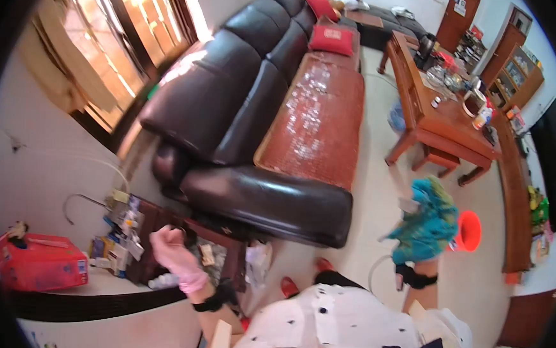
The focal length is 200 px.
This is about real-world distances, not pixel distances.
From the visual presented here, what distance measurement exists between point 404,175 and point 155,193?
1.778 metres

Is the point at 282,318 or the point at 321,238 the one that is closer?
the point at 282,318

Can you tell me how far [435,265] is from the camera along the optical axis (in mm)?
284

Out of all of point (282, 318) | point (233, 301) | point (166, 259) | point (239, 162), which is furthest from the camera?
point (239, 162)

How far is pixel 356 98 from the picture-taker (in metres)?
1.258

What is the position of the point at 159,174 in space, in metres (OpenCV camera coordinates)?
(-0.574, -0.003, 0.835)

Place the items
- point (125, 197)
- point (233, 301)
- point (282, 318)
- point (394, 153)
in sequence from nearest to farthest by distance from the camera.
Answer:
point (282, 318), point (233, 301), point (125, 197), point (394, 153)

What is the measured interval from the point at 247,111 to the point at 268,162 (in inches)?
11.63

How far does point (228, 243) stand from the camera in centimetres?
82.3

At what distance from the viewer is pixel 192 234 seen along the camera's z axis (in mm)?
859

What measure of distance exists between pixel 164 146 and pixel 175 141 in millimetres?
105

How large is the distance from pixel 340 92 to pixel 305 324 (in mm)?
1392

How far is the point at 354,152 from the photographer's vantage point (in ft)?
3.547

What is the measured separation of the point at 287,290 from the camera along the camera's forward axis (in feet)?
3.686

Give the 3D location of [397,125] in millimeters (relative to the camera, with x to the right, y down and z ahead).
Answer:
(1062, -445, 1489)

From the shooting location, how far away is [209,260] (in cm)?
78.6

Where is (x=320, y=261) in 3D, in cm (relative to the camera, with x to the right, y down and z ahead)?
(28.6, 59.0, 121.4)

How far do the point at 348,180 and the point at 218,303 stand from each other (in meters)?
0.889

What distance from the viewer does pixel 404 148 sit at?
4.088 ft

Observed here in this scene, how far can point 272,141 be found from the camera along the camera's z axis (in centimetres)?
110.1

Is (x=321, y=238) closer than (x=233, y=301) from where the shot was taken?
No

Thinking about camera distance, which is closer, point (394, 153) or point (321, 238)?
point (321, 238)

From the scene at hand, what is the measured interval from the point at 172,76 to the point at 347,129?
1032 millimetres
